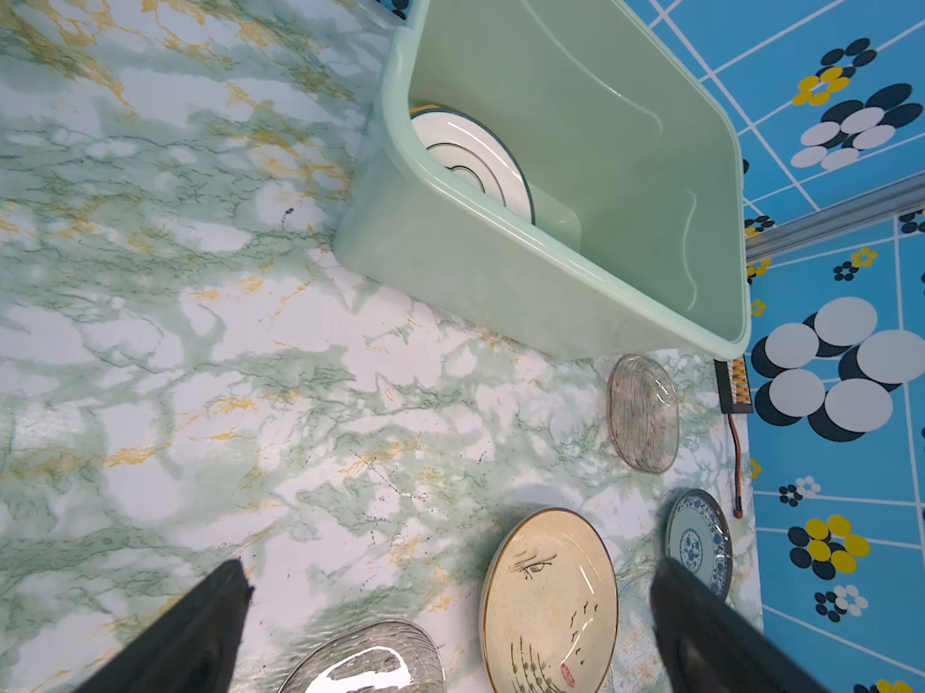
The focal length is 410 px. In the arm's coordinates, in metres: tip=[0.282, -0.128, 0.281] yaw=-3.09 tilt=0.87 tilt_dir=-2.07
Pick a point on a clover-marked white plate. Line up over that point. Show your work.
Clover-marked white plate: pixel (551, 601)
Where the gripper would land: (256, 492)
Offset right in the picture ≈ 0.292 m
Offset up in the picture ≈ -0.116 m
Picture right, in the arm's axes = (cos(yaw), sin(yaw)) = (cos(-3.09), sin(-3.09)) = (-0.999, -0.052)
Picture up, in the arm's axes = (-sin(yaw), cos(yaw)) = (0.052, -0.999)
Move = offset right × picture right + offset up × picture up = 0.292 × (-0.999, -0.052) + (-0.116) × (0.052, -0.999) = (-0.298, 0.101) m
Target = tip + move = (0.282, -0.128) + (-0.298, 0.101) = (-0.016, -0.027) m
Length of the move = √((-0.298)² + 0.101²) = 0.315 m
Lined up before the move (within 0.02 m)? 0.315 ≥ 0.02, so no
